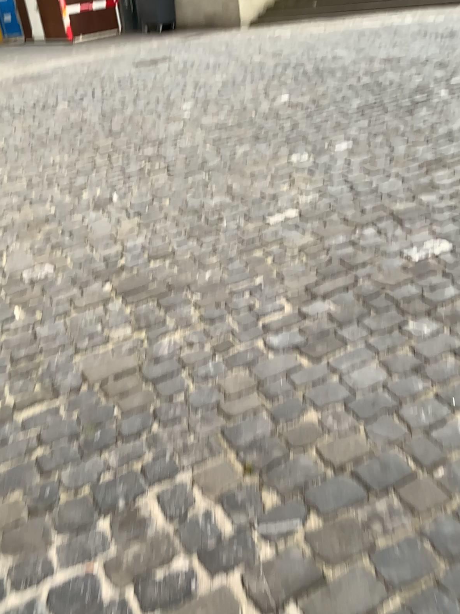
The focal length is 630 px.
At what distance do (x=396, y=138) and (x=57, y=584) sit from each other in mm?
4055

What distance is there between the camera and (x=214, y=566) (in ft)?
5.27

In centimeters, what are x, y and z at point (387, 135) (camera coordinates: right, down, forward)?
(120, -130, 484)

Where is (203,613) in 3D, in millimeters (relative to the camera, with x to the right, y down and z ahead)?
(-64, 744, 1497)

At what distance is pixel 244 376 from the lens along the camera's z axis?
2318mm

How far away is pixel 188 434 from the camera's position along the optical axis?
6.81 ft

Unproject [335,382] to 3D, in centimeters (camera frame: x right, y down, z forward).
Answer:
(37, 26, 221)

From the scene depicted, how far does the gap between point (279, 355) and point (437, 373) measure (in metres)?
0.58

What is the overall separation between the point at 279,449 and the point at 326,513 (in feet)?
0.98

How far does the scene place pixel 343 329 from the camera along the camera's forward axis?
8.16 ft

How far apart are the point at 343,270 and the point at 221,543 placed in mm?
1598

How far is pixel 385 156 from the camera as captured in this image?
173 inches

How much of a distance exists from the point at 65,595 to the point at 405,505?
937 millimetres

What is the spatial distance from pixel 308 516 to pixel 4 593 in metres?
0.85

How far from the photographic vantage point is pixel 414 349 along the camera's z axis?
230 centimetres

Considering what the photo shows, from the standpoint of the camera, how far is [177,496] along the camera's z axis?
72.6 inches

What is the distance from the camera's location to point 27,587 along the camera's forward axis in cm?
166

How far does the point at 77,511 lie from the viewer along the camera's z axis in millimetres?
1850
